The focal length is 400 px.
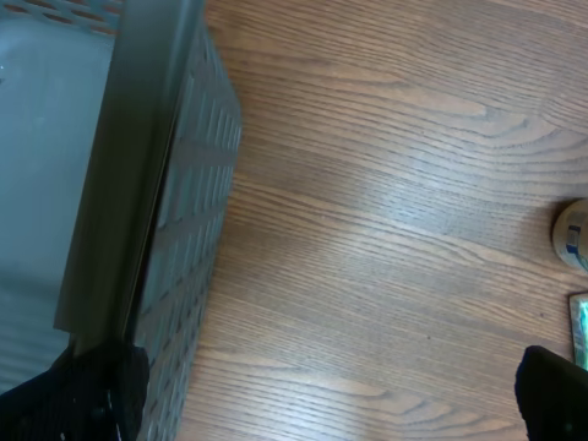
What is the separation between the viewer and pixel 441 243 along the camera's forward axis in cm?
36.3

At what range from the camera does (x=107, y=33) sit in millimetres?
358

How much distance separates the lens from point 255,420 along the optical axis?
15.81 inches

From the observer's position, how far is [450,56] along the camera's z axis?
346 mm

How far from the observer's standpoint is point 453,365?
0.375 metres

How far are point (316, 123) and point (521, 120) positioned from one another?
7.35 inches

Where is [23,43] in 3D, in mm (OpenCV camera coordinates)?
(-235, -155, 367)

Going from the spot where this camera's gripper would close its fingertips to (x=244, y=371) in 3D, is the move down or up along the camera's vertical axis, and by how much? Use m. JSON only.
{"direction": "down", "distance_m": 0.115}

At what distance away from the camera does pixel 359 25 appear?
1.150ft

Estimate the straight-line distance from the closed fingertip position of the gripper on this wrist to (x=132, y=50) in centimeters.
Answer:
8.8

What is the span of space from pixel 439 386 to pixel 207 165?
31.5cm

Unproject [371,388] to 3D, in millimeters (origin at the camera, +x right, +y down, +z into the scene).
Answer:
(77, 166, 386)

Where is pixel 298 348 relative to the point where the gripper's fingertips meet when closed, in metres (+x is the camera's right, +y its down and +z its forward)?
(-0.002, 0.091, 0.293)

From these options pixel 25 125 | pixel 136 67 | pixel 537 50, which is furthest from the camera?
pixel 25 125

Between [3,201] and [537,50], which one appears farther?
[3,201]

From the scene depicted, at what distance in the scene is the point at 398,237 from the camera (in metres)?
0.367

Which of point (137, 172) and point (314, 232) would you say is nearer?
point (137, 172)

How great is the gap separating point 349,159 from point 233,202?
115 millimetres

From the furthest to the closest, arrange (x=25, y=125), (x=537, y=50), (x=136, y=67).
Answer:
(x=25, y=125) > (x=537, y=50) > (x=136, y=67)

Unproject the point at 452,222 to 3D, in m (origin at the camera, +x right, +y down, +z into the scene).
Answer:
(0.148, 0.002, 0.360)

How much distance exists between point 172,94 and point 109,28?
0.305 meters

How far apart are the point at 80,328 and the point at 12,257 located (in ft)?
1.144

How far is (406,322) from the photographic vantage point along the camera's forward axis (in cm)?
37.5

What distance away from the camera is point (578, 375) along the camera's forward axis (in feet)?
0.232

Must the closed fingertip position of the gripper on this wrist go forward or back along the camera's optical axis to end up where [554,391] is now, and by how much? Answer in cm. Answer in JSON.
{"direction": "back", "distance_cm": 1.9}

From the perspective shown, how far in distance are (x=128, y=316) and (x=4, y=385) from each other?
1.302ft

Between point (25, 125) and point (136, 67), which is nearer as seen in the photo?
point (136, 67)
